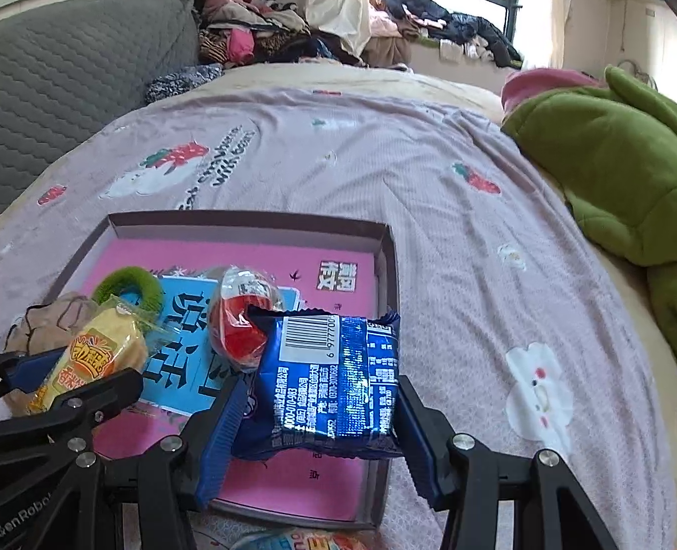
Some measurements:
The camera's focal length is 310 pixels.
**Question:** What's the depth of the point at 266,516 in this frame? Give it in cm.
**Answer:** 10.7 cm or so.

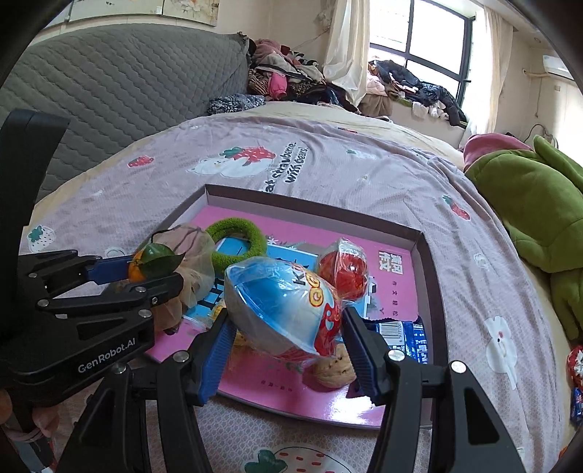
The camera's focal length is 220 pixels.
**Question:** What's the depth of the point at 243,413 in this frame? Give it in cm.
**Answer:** 12.5 cm or so.

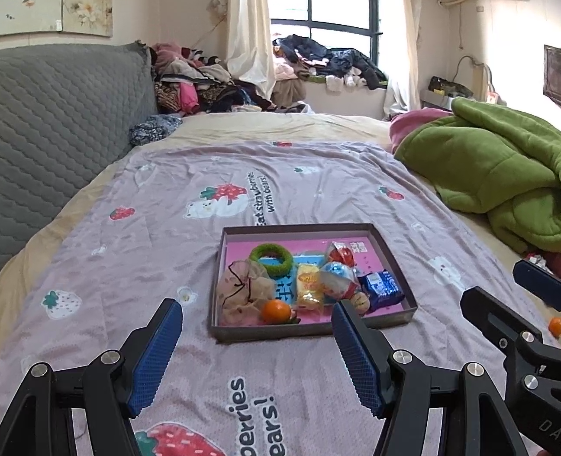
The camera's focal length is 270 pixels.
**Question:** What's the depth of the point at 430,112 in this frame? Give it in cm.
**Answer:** 78.1 cm or so.

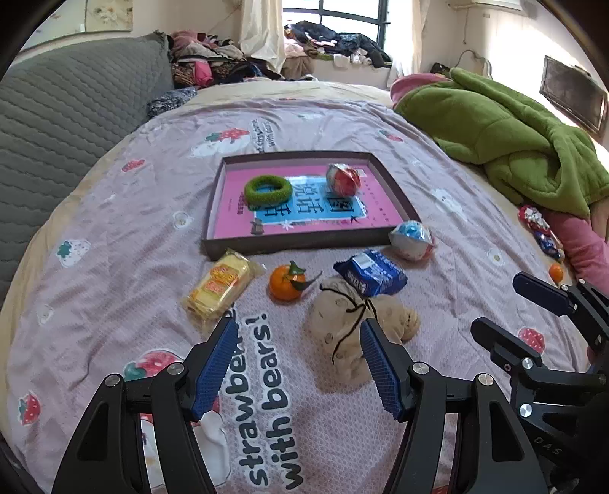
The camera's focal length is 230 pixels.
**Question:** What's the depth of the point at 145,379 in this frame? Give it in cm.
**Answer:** 6.8 cm or so.

